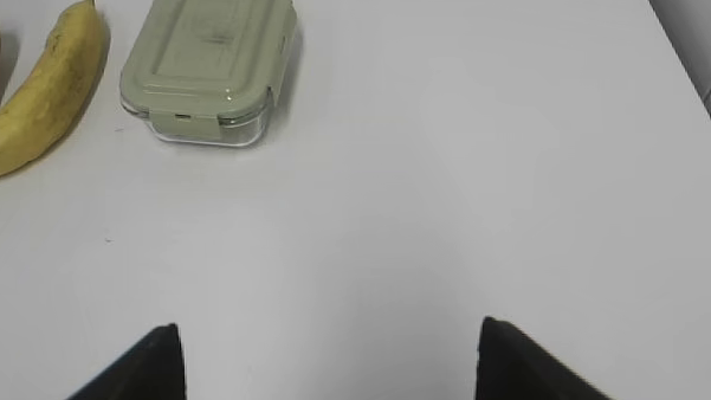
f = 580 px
In this image, how far are the gripper's fingertips from the lunch box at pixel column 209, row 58? Give it in centimetres. Leave out the unit. 31.9
